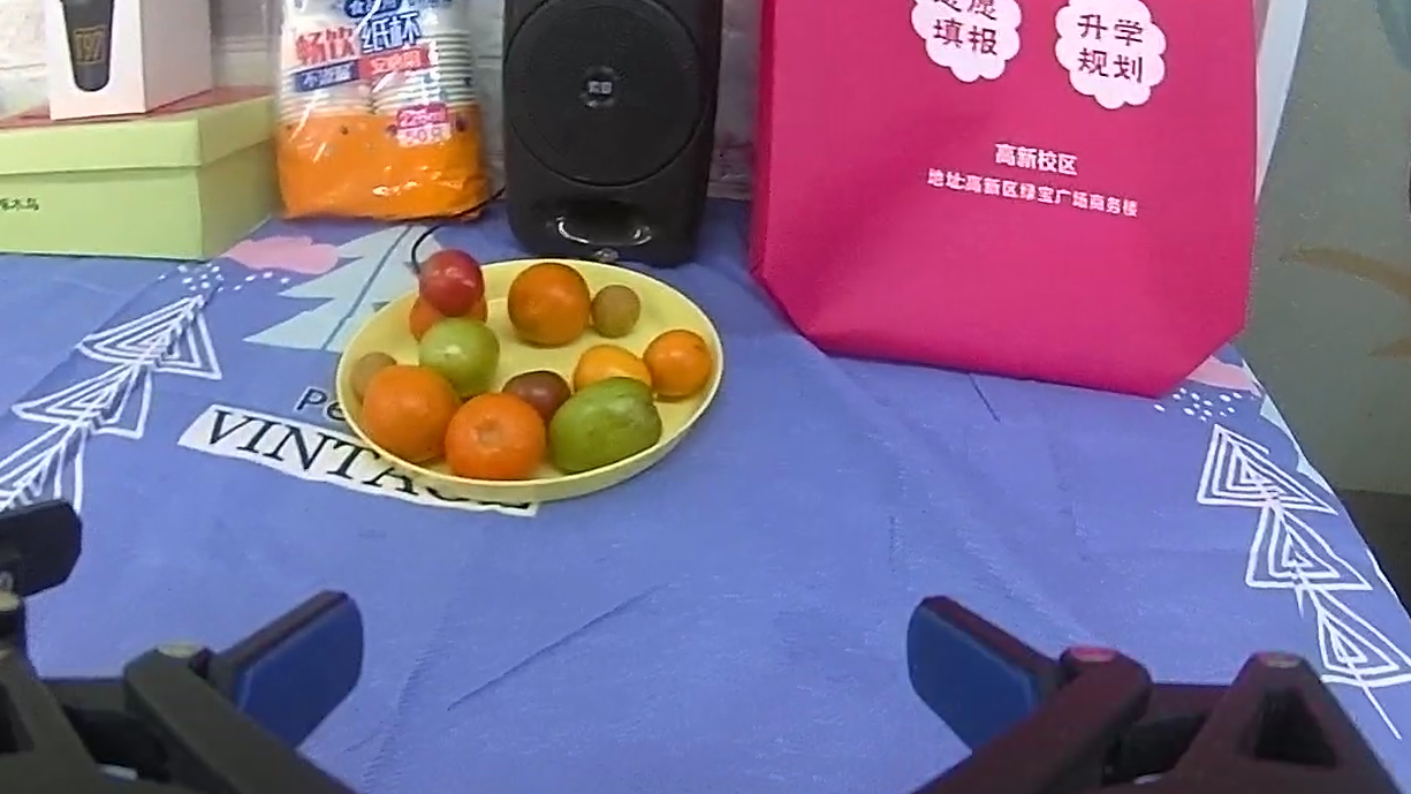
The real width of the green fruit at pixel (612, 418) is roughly thirty-three millimetres.
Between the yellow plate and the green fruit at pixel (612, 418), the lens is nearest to the green fruit.
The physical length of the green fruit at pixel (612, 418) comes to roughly forty-six millimetres.
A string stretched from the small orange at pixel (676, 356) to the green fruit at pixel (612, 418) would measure sixty-two millimetres.
